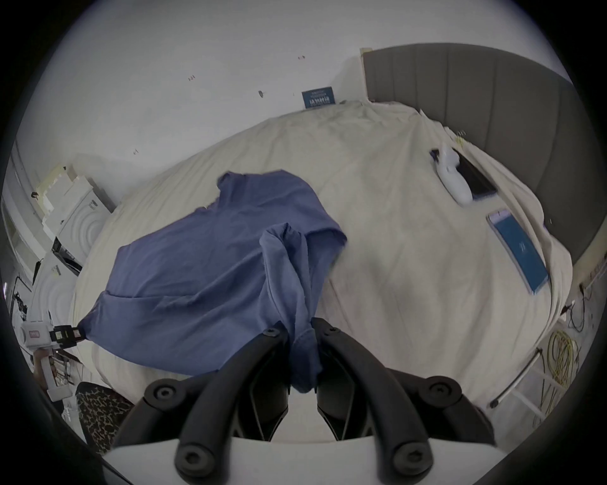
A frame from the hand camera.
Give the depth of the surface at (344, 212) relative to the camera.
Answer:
about 10.3 inches
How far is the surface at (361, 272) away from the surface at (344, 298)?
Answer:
about 1.5 inches
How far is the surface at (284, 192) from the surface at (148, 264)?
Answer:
about 12.6 inches
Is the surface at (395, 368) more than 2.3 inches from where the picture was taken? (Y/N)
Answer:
Y
